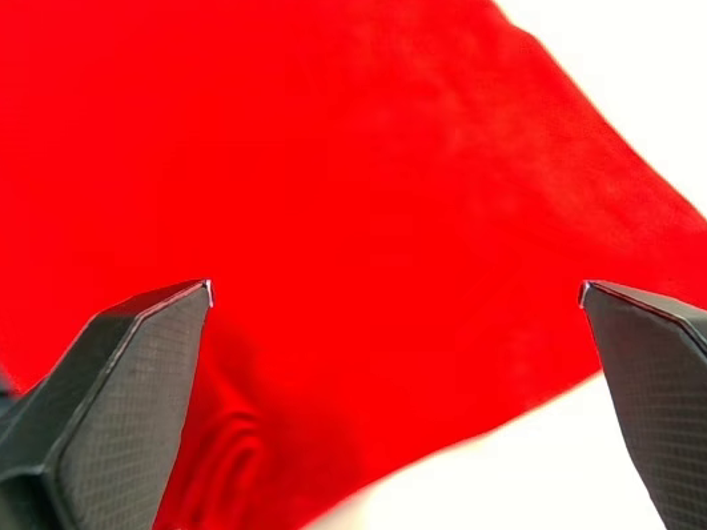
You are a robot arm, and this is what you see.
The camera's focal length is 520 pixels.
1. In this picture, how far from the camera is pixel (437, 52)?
It's 21.6 cm away.
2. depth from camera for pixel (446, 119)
Its depth is about 20.2 cm.
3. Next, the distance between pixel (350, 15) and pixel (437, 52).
Straight line: 4.4 cm.
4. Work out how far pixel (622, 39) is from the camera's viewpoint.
Roughly 21.0 cm from the viewpoint.
